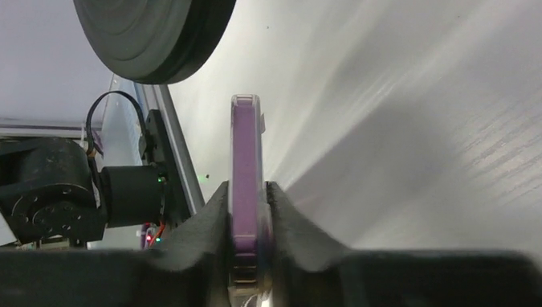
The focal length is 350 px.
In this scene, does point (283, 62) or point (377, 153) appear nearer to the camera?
point (377, 153)

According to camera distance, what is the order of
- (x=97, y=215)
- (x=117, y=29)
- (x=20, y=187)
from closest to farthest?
(x=117, y=29)
(x=20, y=187)
(x=97, y=215)

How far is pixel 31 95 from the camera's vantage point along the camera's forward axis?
1.846 ft

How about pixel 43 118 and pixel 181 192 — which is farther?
pixel 43 118

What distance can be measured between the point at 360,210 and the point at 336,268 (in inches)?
5.62

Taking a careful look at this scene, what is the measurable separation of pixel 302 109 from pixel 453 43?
88 mm

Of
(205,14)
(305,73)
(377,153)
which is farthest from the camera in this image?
(305,73)

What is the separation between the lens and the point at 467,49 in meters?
0.13

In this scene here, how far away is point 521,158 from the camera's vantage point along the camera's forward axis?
12.0 cm

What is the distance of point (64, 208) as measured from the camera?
277 millimetres

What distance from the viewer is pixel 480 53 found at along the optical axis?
0.13m

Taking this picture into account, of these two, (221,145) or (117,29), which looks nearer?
(117,29)

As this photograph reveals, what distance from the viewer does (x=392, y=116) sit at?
0.16 meters

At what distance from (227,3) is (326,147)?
10.0 cm

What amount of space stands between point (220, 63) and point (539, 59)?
215mm

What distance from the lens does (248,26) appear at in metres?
0.25

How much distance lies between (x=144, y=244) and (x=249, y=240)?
1.222 feet

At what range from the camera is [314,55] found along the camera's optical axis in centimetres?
19.7

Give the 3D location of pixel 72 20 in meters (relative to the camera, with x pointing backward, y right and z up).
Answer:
(-0.497, -0.296, 0.198)

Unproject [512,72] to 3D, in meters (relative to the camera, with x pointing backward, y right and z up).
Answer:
(-0.122, 0.082, 0.028)

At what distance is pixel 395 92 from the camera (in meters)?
0.16

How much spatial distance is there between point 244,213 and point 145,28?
0.08m

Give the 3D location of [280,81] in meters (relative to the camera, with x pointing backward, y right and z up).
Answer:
(-0.220, 0.006, 0.046)
